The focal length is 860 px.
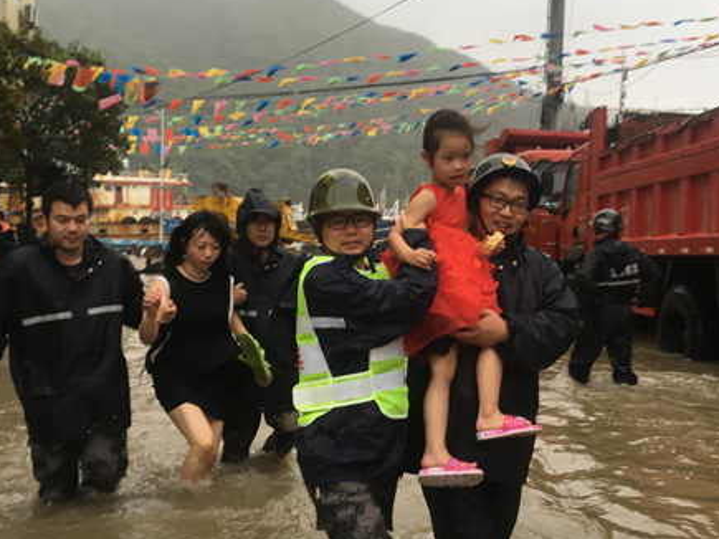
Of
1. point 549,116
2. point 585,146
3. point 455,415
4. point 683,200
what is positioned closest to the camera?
point 455,415

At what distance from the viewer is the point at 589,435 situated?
20.8 feet

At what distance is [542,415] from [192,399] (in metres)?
3.34

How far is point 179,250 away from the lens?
15.7ft

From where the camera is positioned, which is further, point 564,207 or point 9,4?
point 9,4

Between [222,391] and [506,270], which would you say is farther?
[222,391]

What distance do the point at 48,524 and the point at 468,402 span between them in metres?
2.52

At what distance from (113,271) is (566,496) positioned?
2.80 meters

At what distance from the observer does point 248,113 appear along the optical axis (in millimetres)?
16152

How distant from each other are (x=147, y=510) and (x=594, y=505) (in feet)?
7.95

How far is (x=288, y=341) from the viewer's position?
130 inches

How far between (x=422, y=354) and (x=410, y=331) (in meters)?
0.14

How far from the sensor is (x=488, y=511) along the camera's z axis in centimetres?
307

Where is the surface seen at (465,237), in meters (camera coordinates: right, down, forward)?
(0.38, -0.12, 3.05)

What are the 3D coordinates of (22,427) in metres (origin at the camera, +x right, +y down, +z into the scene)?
(-2.61, 1.23, 6.87)

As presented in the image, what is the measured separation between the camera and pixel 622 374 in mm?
8455

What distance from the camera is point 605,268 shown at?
8366mm

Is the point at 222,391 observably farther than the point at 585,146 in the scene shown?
No

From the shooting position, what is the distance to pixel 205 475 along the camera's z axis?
490cm

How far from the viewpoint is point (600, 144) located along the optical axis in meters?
11.8

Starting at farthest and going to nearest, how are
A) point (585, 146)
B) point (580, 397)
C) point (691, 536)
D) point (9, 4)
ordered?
point (9, 4) → point (585, 146) → point (580, 397) → point (691, 536)

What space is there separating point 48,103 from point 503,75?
11413mm

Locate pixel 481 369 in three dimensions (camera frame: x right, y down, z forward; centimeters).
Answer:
(43, 35, 298)
